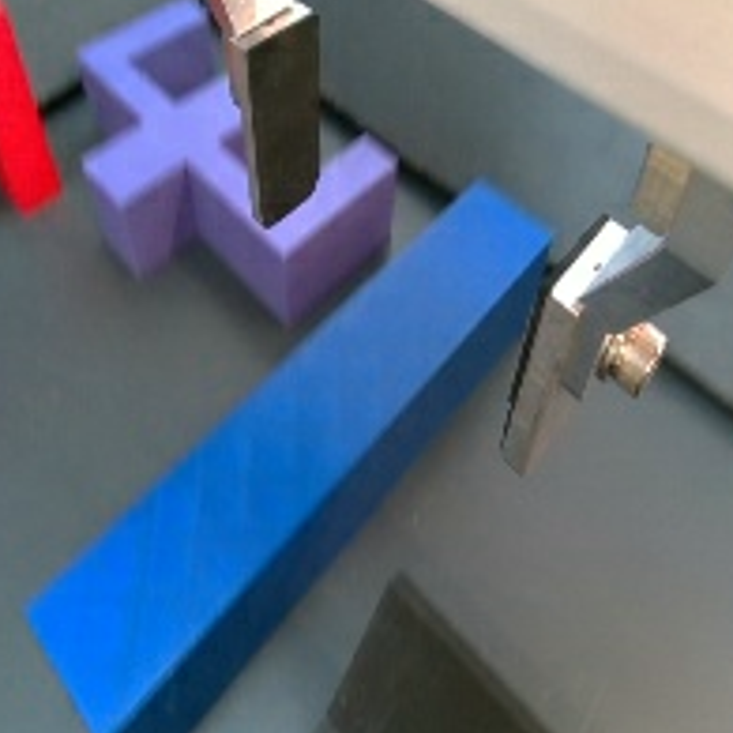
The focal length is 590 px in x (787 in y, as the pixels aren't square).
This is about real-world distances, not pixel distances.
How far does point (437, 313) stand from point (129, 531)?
114mm

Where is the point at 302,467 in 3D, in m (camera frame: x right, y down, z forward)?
(-0.019, 0.023, 0.174)

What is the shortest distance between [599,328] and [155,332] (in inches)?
7.44

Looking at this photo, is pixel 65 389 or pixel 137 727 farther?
pixel 65 389

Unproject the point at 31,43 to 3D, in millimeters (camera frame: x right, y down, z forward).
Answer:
(-177, -128, 314)

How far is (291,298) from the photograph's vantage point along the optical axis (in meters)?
0.245

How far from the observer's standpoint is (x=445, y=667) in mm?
149

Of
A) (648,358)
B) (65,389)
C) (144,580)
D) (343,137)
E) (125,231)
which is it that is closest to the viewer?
(648,358)

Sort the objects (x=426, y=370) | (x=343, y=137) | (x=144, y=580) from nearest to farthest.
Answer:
(x=144, y=580), (x=426, y=370), (x=343, y=137)

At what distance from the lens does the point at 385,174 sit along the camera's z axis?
261 mm

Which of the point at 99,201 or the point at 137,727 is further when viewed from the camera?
the point at 99,201

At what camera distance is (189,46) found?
0.321 metres

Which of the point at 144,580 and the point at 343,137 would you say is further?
the point at 343,137

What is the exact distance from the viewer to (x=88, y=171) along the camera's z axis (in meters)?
0.250

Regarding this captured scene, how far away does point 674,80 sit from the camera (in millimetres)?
61

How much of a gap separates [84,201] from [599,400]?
0.813 feet

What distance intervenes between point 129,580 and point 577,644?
140 millimetres

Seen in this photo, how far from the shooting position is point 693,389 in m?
0.249

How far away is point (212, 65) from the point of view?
337mm

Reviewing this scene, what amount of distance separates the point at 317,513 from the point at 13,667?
0.102 m

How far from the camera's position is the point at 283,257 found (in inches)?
9.15

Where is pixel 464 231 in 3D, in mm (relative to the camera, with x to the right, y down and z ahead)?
(38, -39, 234)

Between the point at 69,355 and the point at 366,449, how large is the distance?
136 mm
